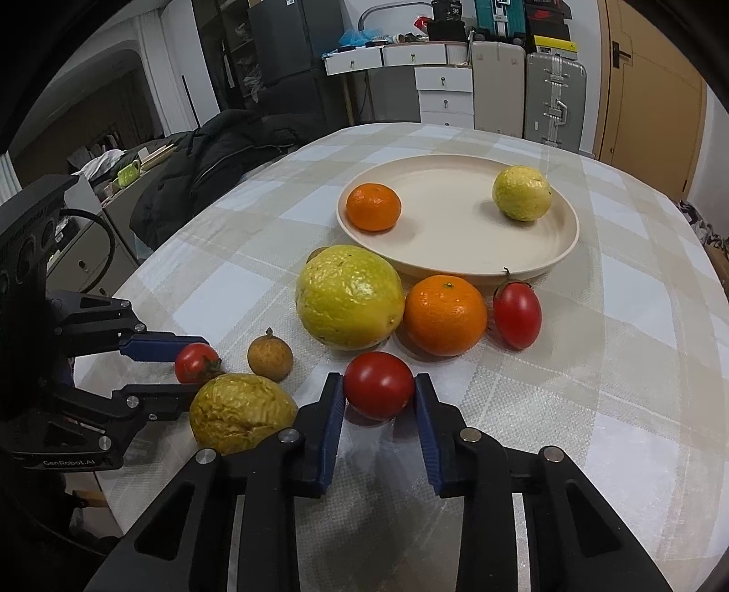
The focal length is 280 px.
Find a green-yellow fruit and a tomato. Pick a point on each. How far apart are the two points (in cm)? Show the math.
Green-yellow fruit: pixel (350, 301), depth: about 12.8 cm
Tomato: pixel (378, 381), depth: about 11.1 cm
Gap across the image: about 3.6 cm
Depth gap = 12.8 - 11.1 = 1.7 cm
Total distance = sqrt(gap across the image^2 + depth gap^2) = sqrt(3.6^2 + 1.7^2) = 4.0 cm
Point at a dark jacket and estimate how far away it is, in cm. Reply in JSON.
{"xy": [211, 159], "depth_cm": 58.8}
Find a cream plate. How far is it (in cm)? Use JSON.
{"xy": [451, 229], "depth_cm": 23.0}
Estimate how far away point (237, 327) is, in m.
0.197
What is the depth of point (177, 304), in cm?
23.1
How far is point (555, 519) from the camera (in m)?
0.042
